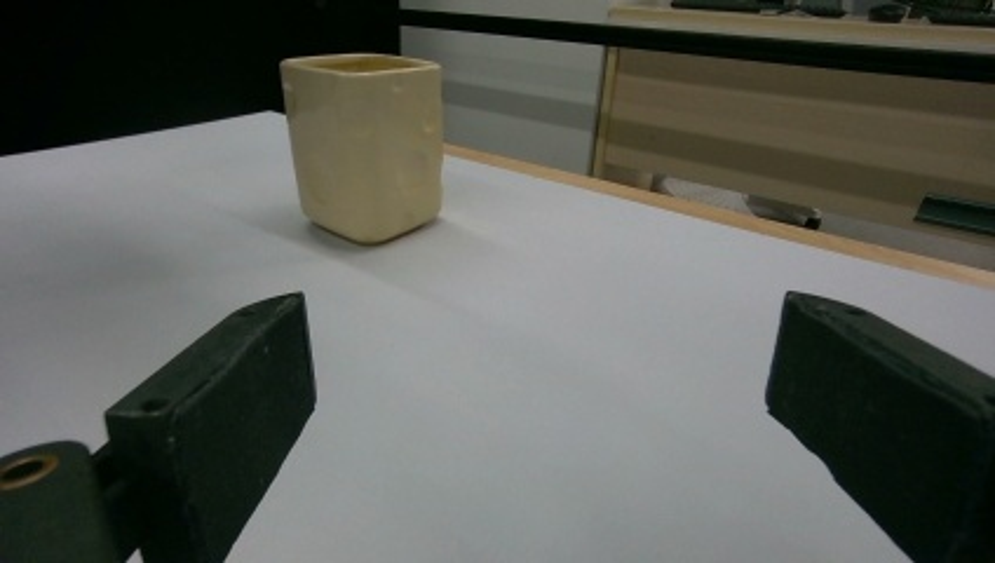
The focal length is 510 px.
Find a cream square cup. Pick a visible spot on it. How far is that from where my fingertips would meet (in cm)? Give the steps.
Where the fingertips would meet: pixel (536, 311), depth: about 11.2 cm
Cream square cup: pixel (360, 97), depth: about 28.7 cm
Ahead = object depth - fingertip depth = 28.7 - 11.2 = 17.5 cm
Right of the fingertips: about -8.6 cm
Down from the fingertips: about -11.0 cm
Total distance = sqrt(ahead^2 + right^2 + down^2) = sqrt(17.5^2 + (-8.6)^2 + (-11.0)^2) = 22.4 cm
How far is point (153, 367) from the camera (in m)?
0.226
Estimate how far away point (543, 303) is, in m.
0.286
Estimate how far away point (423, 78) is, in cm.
31.5
